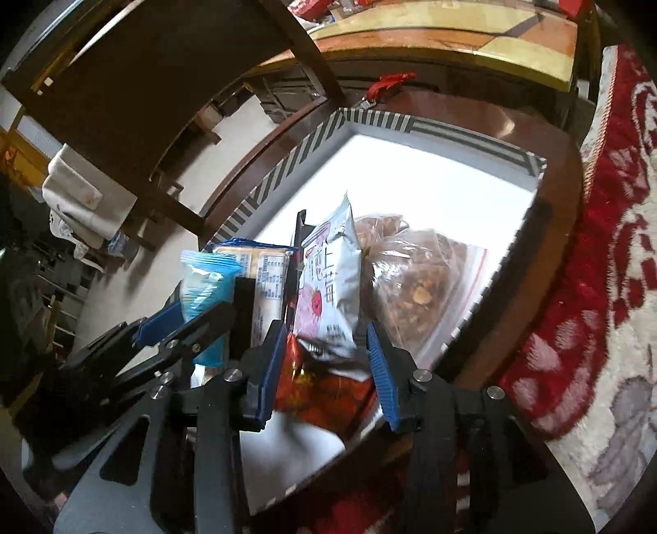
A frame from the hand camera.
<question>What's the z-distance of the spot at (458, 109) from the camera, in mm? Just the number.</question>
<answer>216</answer>
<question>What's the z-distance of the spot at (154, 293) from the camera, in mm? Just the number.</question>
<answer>1185</answer>
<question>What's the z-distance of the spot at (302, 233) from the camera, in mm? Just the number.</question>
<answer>203</answer>
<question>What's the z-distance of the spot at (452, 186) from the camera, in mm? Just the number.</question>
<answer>180</answer>
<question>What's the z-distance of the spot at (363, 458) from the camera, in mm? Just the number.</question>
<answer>126</answer>
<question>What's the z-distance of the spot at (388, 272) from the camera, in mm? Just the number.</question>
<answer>131</answer>
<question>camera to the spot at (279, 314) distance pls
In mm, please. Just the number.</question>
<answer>167</answer>
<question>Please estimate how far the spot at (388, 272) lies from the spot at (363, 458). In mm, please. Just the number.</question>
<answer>119</answer>
